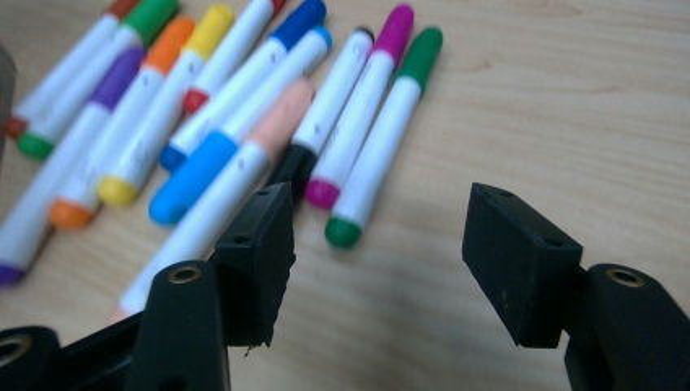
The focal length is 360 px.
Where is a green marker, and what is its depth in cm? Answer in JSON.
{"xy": [353, 207], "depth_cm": 14.3}
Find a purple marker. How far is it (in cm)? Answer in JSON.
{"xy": [329, 175], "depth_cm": 15.0}
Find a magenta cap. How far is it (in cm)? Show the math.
Location: (391, 43)
Endpoints: (384, 26), (407, 37)
Apparent size = √((407 - 384)² + (37 - 26)²) = 25 px
Physical size ≈ 1.4 cm
Distance = focal length · physical size / apparent size = 360 · 1.4 / 25 = 20.2 cm
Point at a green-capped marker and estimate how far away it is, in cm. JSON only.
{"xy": [147, 20], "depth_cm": 21.3}
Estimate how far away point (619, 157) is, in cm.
16.4
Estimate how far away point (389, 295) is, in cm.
13.9
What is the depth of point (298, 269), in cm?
14.6
